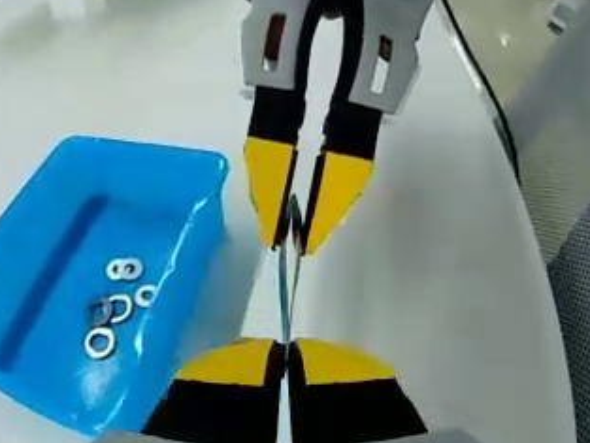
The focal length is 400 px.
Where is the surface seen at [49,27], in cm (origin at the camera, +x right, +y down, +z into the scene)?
(-42.5, -31.9, 53.0)

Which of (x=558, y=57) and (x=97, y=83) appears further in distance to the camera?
(x=97, y=83)

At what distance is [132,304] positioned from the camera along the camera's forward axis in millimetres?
213

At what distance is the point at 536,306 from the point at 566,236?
0.124m

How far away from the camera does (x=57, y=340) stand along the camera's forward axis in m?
0.193

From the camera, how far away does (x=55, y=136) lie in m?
0.323

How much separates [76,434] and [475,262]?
10.04 inches

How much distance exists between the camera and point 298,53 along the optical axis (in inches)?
6.25

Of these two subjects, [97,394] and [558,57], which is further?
[558,57]

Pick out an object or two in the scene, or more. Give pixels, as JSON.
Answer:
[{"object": "tweezers", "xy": [285, 293]}]

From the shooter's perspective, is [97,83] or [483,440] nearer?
[483,440]

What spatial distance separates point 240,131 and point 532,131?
276mm

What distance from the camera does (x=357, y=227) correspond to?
0.865ft

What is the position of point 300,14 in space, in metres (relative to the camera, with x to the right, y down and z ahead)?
(0.003, -0.088, 0.153)

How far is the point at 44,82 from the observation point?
0.397 m

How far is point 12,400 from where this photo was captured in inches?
6.51

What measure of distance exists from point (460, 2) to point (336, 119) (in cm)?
378.7

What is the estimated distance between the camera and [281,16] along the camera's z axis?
154 mm
